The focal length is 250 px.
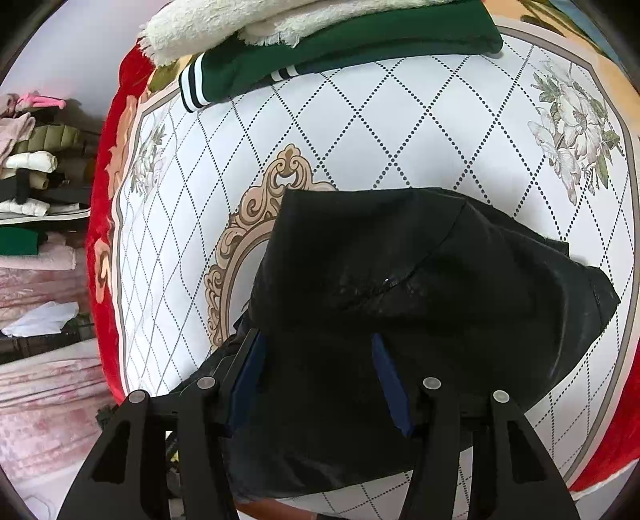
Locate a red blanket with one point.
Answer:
(104, 239)

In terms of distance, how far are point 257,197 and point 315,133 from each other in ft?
0.266

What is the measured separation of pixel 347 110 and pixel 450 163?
0.314ft

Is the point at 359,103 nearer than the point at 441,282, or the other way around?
the point at 441,282

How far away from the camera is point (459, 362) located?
108mm

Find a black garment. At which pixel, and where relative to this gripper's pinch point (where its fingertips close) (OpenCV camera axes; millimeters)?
(420, 280), offset (57, -32, -6)

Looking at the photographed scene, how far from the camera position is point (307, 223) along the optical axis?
5.45 inches

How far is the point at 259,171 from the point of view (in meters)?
0.217

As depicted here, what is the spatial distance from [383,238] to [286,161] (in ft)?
0.412

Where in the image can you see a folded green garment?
(340, 52)

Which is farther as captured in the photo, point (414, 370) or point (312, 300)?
point (312, 300)

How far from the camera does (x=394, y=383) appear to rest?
0.256ft

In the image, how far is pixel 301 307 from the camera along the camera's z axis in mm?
142

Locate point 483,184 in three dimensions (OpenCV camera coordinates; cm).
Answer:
(12.1, -6.2, 13.5)

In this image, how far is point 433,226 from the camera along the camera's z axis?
0.389ft

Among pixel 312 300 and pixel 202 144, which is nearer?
pixel 312 300

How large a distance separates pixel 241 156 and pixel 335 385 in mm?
227

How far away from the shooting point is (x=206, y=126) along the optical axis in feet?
0.817

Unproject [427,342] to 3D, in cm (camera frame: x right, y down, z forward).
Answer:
(6.2, 3.8, 11.9)

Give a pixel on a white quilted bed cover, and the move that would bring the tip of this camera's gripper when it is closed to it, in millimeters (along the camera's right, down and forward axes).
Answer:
(420, 132), offset (80, -142, 21)

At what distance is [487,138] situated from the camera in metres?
0.128

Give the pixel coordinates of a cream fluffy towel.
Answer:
[239, 24]
